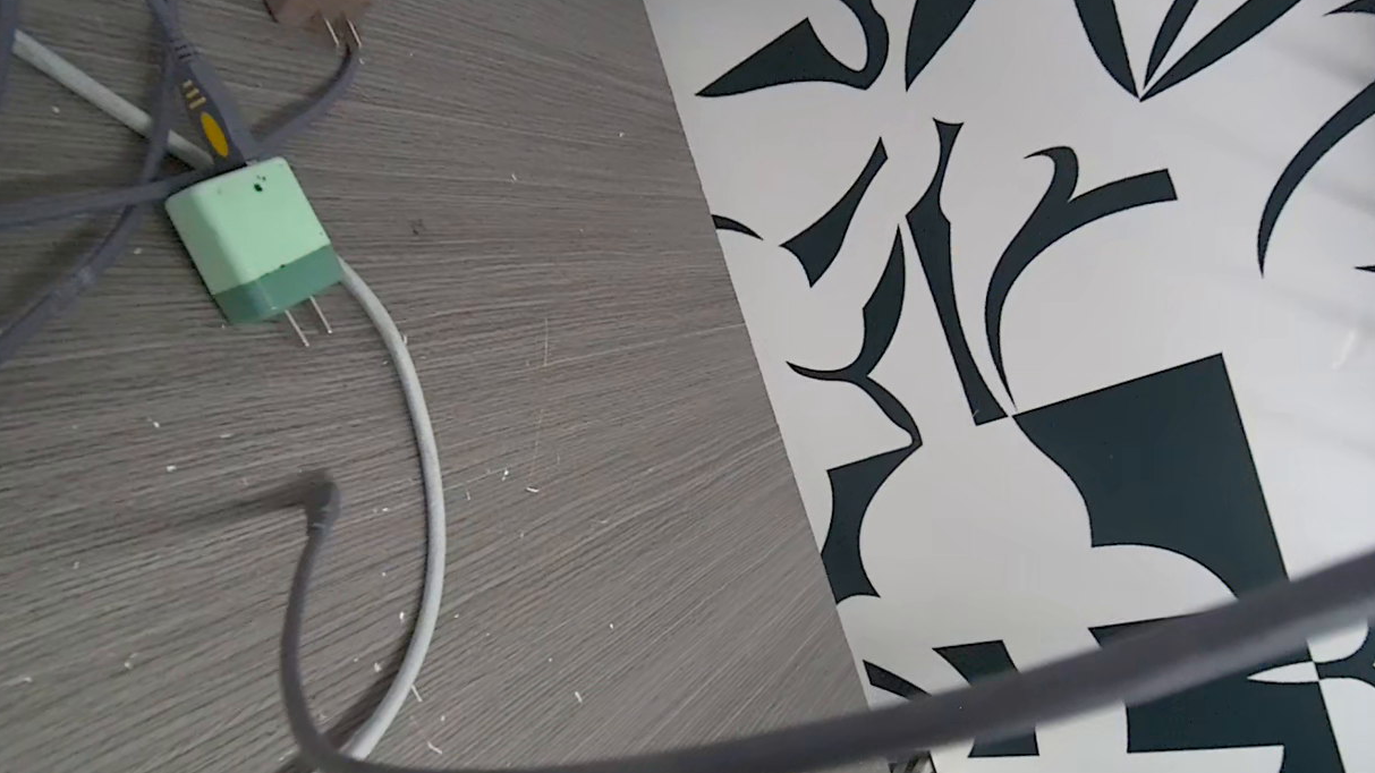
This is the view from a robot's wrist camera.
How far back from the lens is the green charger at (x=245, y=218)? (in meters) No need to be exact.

0.26 m

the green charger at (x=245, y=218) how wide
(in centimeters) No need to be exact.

4 cm

